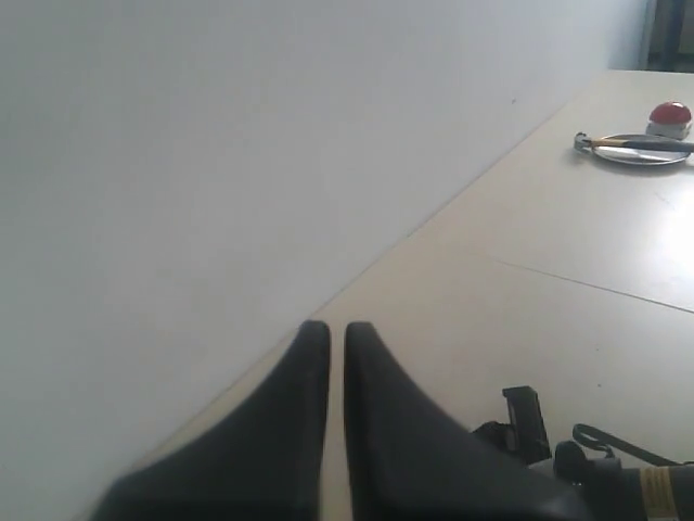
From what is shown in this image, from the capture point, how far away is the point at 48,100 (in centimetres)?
42.6

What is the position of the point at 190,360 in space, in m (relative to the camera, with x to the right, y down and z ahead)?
(-0.171, 0.138, 0.595)

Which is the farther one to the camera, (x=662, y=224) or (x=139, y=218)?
(x=662, y=224)

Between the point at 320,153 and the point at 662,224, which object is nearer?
the point at 320,153

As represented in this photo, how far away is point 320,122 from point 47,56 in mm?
325

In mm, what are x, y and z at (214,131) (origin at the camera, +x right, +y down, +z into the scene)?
(-135, -108, 554)

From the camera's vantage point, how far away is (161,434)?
58.6cm

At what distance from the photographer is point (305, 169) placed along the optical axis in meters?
0.673

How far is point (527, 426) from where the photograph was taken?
0.363 m

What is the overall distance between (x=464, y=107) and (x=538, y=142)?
1.120ft

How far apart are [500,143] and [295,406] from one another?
3.553ft

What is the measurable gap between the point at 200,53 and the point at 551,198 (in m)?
0.709

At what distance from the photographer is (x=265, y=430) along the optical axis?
0.071 metres

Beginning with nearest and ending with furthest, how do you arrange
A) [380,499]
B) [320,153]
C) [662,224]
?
1. [380,499]
2. [320,153]
3. [662,224]

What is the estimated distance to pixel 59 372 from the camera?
476 millimetres

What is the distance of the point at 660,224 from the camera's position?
87.0 cm

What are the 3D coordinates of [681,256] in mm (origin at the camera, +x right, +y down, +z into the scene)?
(494, 30, 792)

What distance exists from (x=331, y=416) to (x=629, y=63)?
1.806 metres

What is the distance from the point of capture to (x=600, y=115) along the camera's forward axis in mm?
1275

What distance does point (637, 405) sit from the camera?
22.56 inches

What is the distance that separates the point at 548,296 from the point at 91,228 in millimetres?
591

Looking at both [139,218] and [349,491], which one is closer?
[139,218]

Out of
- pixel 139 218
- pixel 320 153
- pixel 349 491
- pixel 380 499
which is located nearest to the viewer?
pixel 380 499
